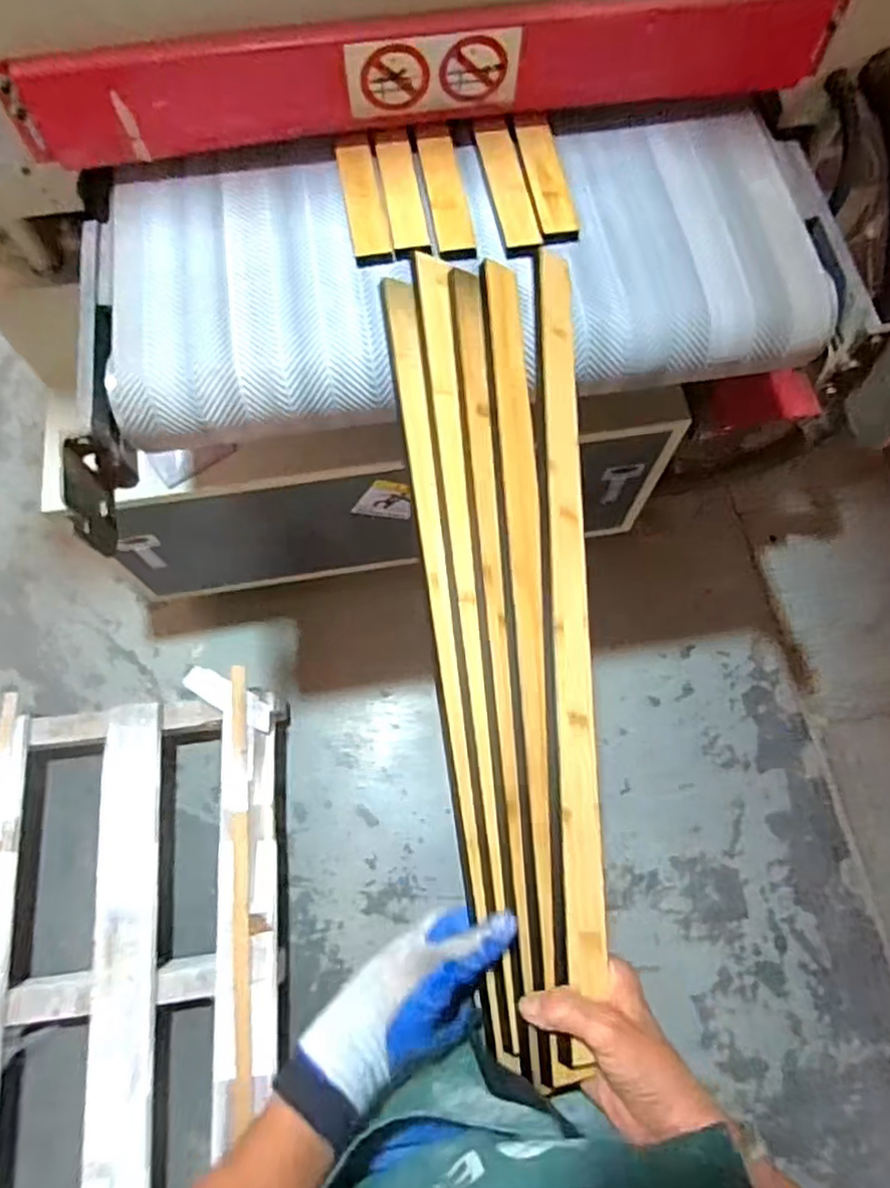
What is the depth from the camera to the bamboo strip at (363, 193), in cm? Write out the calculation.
Edge pixels: (350, 141), (375, 261)
Real size across the view: about 13.5 cm
Apparent size = sqrt((375 - 350)^2 + (261 - 141)^2) = 123 px
Focal length: about 670 px
Depth = focal length * real size / apparent size = 670 * 13.5 / 123 = 73.5 cm
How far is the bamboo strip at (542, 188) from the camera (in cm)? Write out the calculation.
Edge pixels: (529, 119), (563, 241)
Real size across the view: about 14.1 cm
Apparent size = sqrt((563 - 529)^2 + (241 - 119)^2) = 127 px
Depth = focal length * real size / apparent size = 670 * 14.1 / 127 = 74.4 cm
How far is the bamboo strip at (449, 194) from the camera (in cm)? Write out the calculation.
Edge pixels: (433, 130), (459, 258)
Real size across the view: about 14.5 cm
Apparent size = sqrt((459 - 433)^2 + (258 - 130)^2) = 131 px
Depth = focal length * real size / apparent size = 670 * 14.5 / 131 = 74.2 cm
